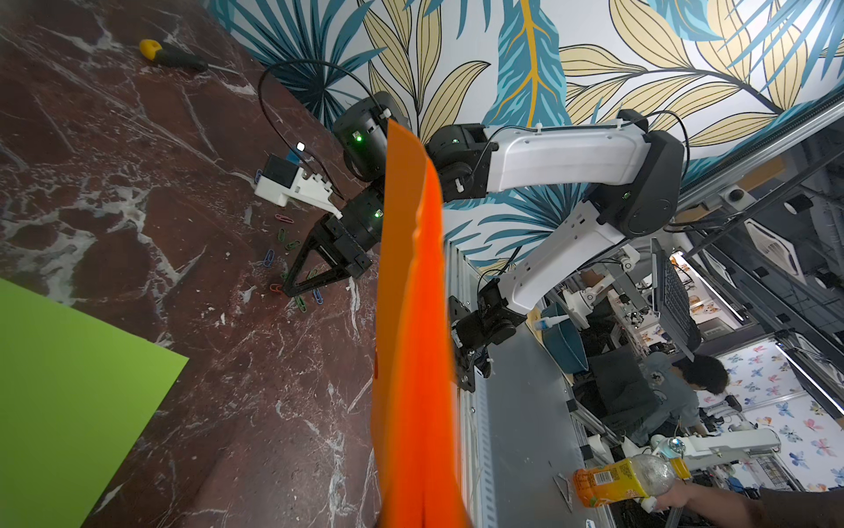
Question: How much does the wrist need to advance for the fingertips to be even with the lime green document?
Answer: 0.095m

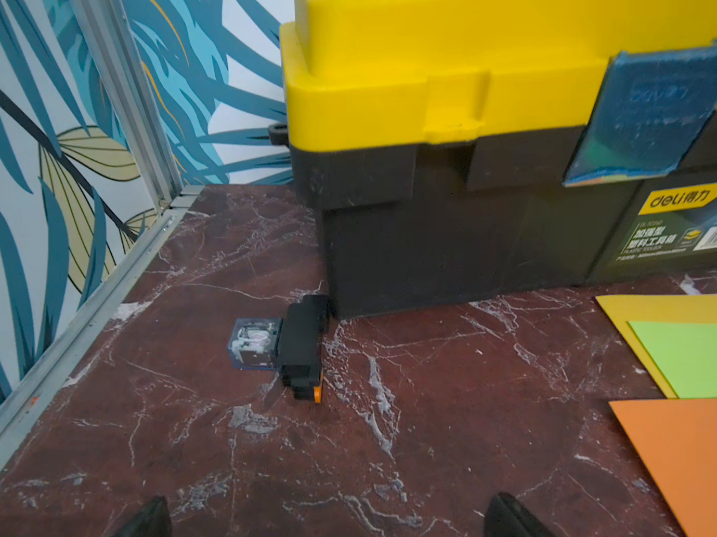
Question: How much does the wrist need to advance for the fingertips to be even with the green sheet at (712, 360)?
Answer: 0.130m

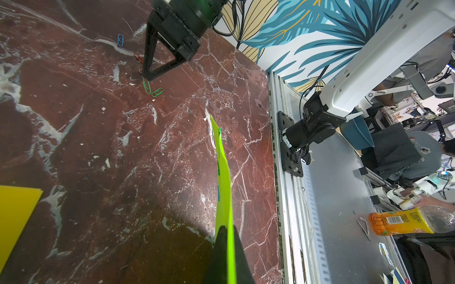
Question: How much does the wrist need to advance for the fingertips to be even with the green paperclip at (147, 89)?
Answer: 0.231m

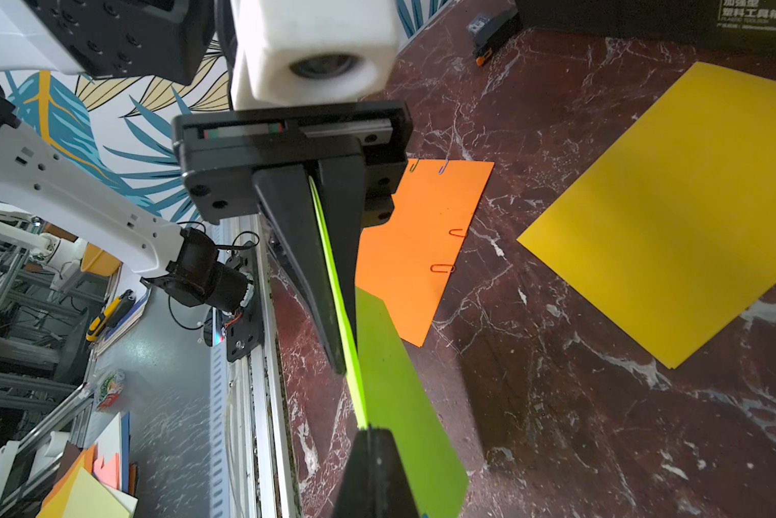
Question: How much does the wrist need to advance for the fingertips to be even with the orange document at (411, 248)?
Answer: 0.306m

